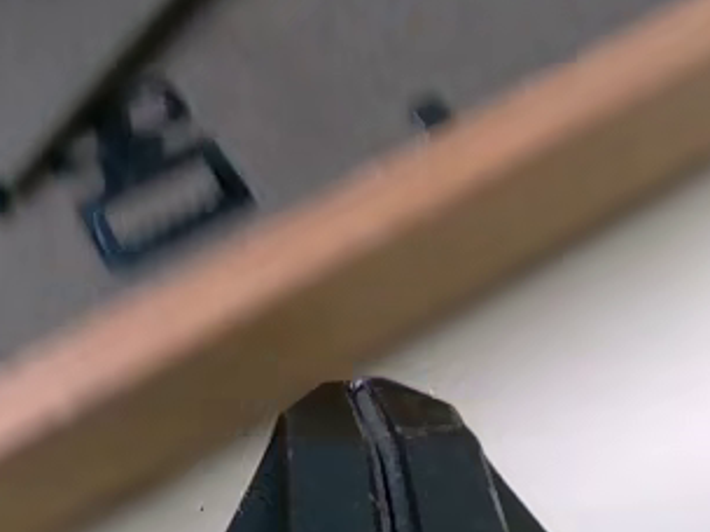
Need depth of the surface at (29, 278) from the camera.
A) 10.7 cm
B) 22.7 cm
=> A
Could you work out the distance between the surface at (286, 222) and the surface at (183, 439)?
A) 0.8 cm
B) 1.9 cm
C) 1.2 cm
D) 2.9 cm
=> D
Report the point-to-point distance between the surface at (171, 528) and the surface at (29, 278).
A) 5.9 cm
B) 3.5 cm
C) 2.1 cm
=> B
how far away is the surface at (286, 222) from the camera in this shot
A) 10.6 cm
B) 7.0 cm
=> A
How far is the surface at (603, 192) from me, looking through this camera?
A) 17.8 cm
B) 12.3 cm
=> B
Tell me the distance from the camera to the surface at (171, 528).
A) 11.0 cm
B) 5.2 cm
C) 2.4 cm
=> A
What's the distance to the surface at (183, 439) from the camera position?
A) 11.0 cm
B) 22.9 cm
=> A
